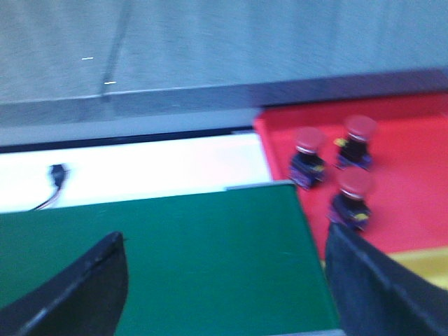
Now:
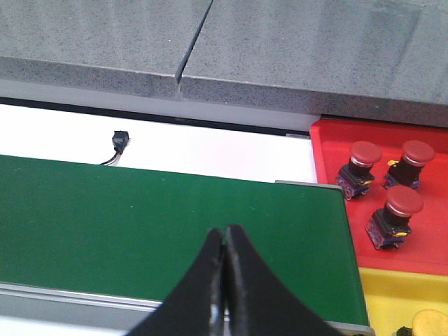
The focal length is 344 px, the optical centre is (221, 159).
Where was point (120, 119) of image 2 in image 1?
[54, 151]
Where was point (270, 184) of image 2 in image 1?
[222, 193]
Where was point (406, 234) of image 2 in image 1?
[366, 215]
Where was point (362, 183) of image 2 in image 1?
[314, 170]
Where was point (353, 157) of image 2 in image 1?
[298, 146]
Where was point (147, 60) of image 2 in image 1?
[65, 84]
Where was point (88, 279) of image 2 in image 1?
out of view
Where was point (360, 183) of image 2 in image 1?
[312, 170]
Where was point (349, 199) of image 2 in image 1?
[307, 189]
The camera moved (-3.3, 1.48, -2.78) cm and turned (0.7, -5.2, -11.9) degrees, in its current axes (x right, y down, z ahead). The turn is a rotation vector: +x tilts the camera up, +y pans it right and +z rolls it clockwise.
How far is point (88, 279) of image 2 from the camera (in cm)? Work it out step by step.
Same point in image 1: out of view, so can't triangulate
Depth ≈ 29.8 cm
